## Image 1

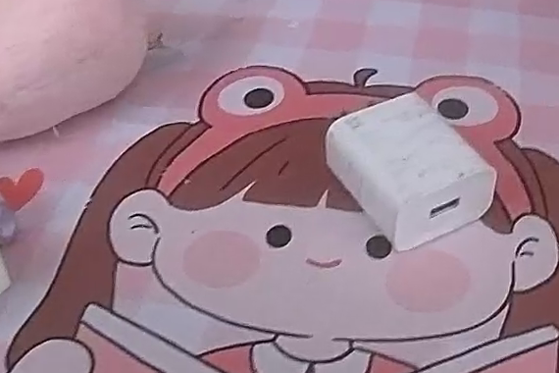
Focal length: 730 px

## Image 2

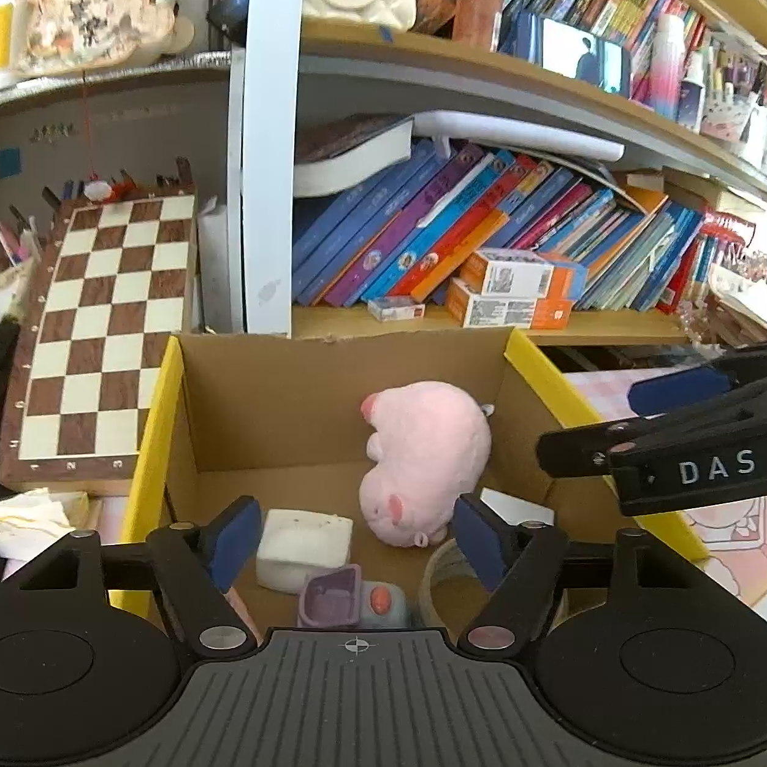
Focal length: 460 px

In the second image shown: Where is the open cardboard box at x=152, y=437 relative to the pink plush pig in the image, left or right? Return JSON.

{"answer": "left"}

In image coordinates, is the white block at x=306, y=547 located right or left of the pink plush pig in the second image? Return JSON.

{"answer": "left"}

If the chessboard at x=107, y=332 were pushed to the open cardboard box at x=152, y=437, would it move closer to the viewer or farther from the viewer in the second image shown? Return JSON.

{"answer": "closer"}

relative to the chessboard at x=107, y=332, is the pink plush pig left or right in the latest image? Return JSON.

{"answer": "right"}

